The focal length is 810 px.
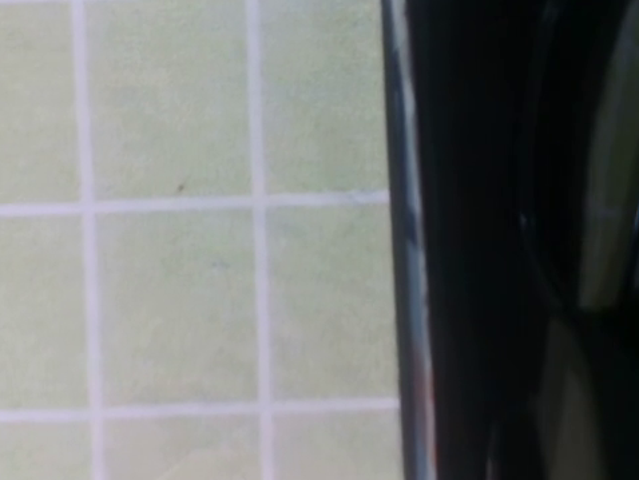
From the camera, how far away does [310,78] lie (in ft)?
0.618

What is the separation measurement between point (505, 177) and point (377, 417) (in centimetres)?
6.4

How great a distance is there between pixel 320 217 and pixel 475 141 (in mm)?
40

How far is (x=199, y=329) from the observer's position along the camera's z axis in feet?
0.634

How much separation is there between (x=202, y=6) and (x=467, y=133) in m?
0.068

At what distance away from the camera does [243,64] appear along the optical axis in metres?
0.188

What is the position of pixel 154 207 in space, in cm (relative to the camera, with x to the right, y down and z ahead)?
(-3.9, -0.8, 19.1)

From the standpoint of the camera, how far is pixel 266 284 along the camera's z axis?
19.2 centimetres

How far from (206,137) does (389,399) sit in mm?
76

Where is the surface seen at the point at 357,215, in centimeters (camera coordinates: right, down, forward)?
(0.9, -0.6, 19.1)

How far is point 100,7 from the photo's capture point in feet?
0.615

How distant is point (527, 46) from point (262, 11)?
6.1cm

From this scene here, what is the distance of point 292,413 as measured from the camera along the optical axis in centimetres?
19.4

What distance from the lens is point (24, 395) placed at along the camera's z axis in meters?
0.195

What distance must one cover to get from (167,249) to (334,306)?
0.137 ft

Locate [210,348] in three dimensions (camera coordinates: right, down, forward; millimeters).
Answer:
(-26, 26, 193)

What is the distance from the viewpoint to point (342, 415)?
194 millimetres

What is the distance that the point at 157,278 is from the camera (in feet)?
0.631
